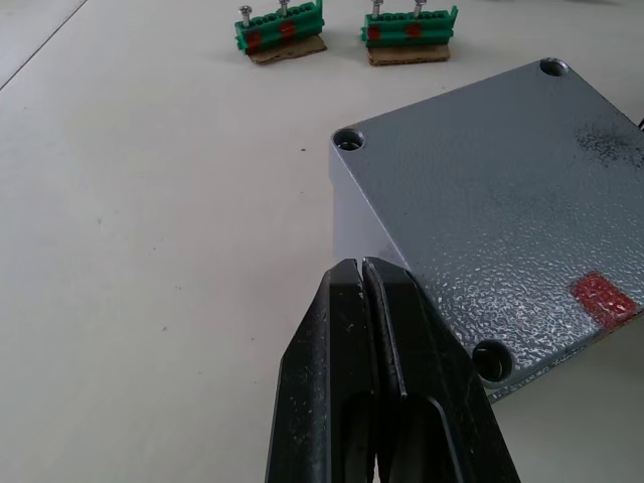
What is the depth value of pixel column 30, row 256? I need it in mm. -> 151 millimetres
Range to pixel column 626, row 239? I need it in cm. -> 9.3 centimetres
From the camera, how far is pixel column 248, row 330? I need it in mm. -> 138 millimetres
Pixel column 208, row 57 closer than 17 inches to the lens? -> yes
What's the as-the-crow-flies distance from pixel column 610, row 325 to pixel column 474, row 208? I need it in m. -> 0.038 metres
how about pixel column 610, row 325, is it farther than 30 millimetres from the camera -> yes
